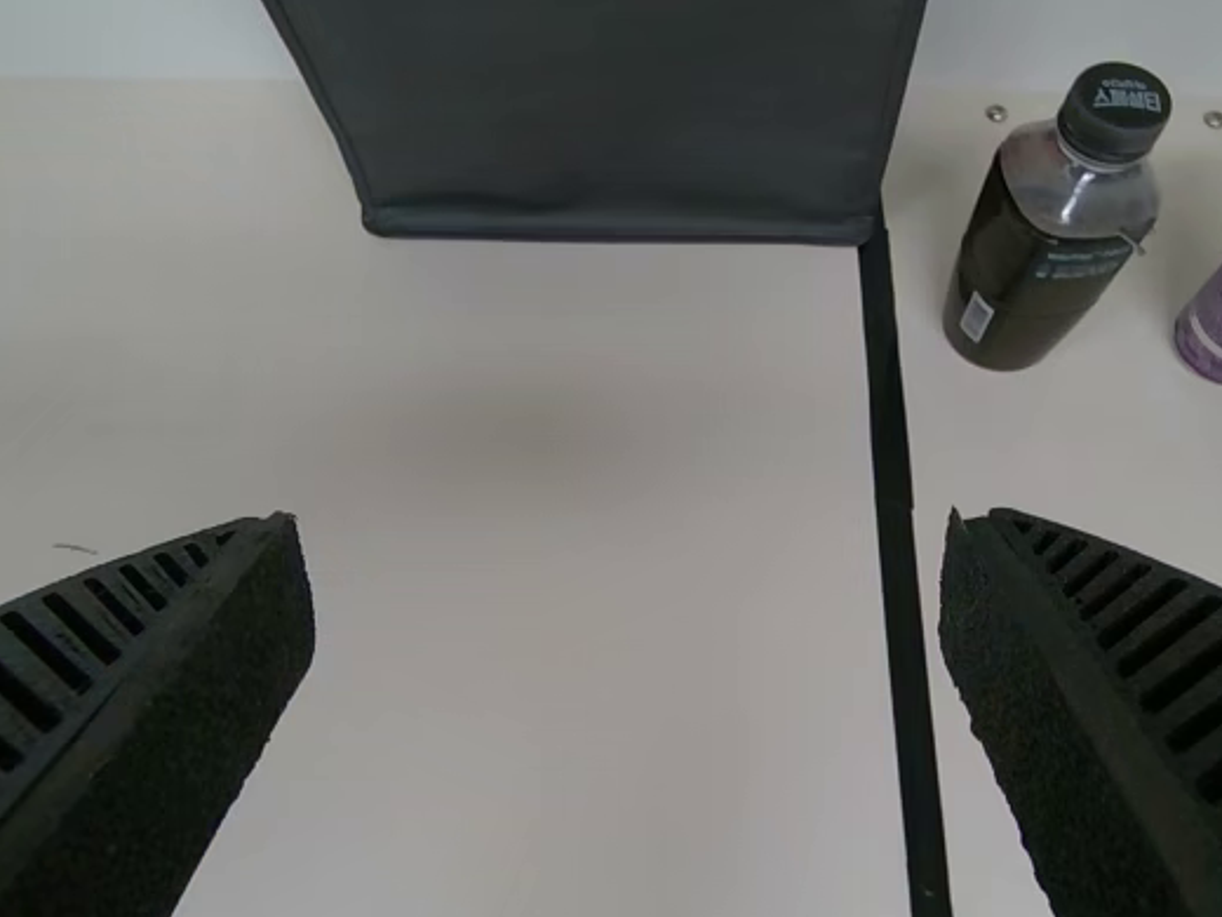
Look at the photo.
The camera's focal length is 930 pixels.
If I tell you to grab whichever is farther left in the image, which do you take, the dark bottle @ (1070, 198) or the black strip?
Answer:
The black strip
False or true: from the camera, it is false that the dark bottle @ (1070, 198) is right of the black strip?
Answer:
False
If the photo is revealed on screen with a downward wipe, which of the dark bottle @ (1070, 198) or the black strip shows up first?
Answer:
The dark bottle
